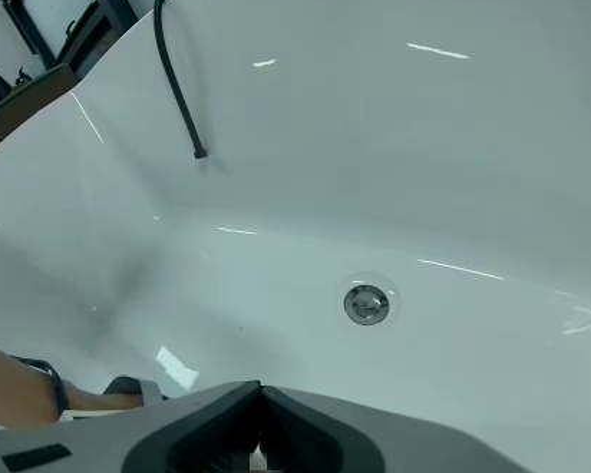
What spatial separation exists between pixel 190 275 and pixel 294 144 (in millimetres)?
327

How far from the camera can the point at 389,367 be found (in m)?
0.261

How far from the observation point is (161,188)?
0.447 meters

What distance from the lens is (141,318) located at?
1.234ft

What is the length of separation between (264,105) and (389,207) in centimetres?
20.8

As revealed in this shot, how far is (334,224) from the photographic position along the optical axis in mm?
352

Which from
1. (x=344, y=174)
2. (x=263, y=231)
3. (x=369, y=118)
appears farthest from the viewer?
(x=263, y=231)

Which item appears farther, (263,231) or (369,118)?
(263,231)

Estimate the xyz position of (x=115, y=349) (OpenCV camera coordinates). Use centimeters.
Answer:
(-39.4, 23.1, 33.8)

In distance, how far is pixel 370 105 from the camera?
22.4 cm

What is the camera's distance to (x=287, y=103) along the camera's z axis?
9.88 inches

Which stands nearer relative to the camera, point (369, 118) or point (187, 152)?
point (369, 118)

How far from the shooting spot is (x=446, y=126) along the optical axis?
208 mm

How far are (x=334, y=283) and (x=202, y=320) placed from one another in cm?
24.8

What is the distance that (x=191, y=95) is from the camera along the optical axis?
276mm

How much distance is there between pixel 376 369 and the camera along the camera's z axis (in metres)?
0.264

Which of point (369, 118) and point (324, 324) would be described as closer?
point (369, 118)

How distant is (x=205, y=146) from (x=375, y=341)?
0.400 m

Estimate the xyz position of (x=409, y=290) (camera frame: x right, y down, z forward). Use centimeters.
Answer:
(17.9, 7.7, 31.6)

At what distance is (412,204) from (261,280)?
26.8 centimetres

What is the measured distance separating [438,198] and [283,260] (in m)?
0.260

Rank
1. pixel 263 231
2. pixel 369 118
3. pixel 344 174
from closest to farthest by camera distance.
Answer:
pixel 369 118 → pixel 344 174 → pixel 263 231

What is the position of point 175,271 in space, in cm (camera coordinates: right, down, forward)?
(-26.4, 7.0, 43.3)
